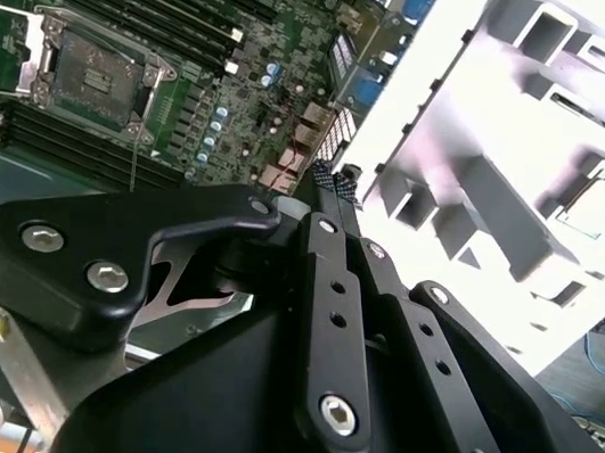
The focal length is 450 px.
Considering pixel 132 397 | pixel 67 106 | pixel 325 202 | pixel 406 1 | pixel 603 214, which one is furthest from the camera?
pixel 603 214

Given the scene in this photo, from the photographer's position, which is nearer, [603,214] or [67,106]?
[67,106]

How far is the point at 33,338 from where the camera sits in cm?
6.9

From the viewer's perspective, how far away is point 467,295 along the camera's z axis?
1.527ft

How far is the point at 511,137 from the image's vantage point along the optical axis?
36.9cm

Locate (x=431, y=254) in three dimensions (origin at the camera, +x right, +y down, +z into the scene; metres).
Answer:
(0.123, 0.027, 0.437)

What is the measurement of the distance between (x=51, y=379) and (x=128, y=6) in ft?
0.991

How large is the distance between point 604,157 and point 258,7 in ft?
0.974

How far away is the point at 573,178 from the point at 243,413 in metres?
0.407

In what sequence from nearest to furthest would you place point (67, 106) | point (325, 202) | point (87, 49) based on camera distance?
point (325, 202) < point (87, 49) < point (67, 106)

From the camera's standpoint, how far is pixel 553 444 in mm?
80

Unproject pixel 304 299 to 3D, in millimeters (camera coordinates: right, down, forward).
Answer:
(0, 14, 86)

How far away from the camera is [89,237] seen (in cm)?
7.8

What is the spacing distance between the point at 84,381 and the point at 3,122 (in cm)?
34.2

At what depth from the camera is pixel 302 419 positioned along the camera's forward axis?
0.199 feet

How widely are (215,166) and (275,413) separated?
313 millimetres

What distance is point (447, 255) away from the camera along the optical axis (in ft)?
1.296

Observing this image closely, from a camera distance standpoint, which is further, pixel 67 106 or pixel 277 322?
pixel 67 106

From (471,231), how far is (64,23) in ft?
1.129

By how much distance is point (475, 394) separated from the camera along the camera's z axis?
0.099 m

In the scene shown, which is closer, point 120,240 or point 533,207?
point 120,240

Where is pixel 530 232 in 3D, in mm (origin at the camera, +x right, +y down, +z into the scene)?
(142, 4, 286)

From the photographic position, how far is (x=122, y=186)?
372 millimetres
